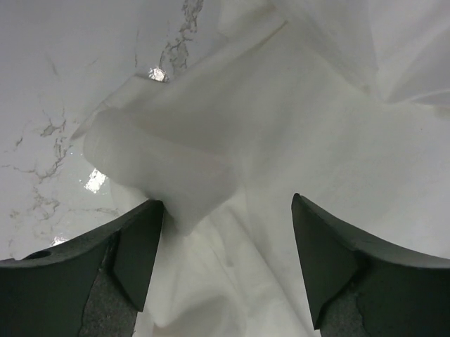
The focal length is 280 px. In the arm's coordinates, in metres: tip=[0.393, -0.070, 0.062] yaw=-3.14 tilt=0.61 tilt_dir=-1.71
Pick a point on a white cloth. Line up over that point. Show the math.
White cloth: pixel (282, 115)
Where the gripper would land: (222, 186)
Gap right in the image ≈ 0.042 m
Gap up in the image ≈ 0.043 m
Image right, in the arm's axes = (cos(yaw), sin(yaw)) = (cos(-3.14), sin(-3.14)) = (-1.000, -0.002)
Image up, in the arm's axes = (-sin(yaw), cos(yaw)) = (0.002, -1.000)
Move = gap right × image right + gap up × image up = 0.042 × (-1.000, -0.002) + 0.043 × (0.002, -1.000) = (-0.042, -0.043) m
Goal = tip + move = (0.393, -0.070) + (-0.042, -0.043) = (0.351, -0.113) m
Distance to move = √((-0.042)² + (-0.043)²) = 0.060 m
Lined up already (within 0.02 m)? 0.060 ≥ 0.02, so no
